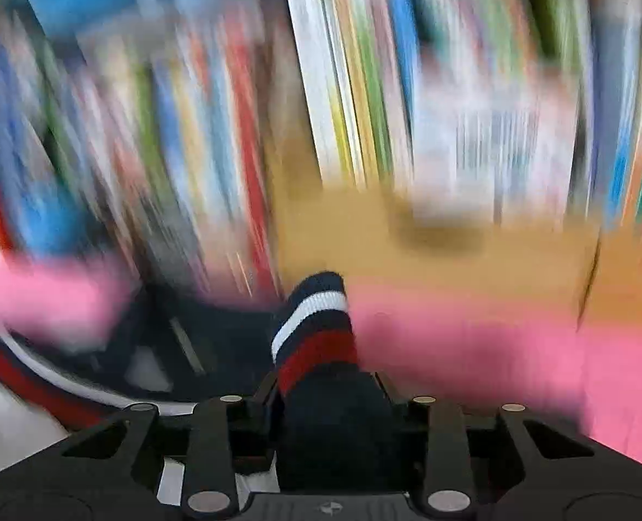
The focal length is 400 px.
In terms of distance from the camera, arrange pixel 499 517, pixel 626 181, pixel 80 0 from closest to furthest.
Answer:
pixel 499 517
pixel 626 181
pixel 80 0

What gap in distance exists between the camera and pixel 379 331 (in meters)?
0.277

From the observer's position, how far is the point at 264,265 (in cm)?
33.1

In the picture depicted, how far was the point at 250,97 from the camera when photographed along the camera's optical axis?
0.283 meters

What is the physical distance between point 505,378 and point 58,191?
440 millimetres

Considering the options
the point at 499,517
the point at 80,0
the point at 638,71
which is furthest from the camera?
the point at 80,0

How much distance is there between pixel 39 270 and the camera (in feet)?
1.250

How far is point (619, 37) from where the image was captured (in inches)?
7.99

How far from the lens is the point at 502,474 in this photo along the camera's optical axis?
0.068 meters

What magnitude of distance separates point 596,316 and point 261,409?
0.910 ft

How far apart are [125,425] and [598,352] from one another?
29.4 centimetres

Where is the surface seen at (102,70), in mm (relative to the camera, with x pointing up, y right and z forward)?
(185, -210, 324)

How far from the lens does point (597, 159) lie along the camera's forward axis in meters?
0.246

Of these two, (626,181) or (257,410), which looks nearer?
(257,410)

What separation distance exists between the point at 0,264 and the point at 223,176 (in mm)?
327

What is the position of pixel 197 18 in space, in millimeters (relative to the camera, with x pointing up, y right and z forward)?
(195, -99, 278)

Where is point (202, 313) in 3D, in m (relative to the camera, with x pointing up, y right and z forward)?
(-0.037, -0.084, 0.283)

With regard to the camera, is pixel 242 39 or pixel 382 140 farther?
pixel 382 140

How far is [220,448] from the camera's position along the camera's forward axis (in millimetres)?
70

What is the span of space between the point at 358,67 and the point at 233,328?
224 millimetres

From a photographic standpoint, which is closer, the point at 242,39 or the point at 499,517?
the point at 499,517

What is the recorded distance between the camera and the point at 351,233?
0.294 metres
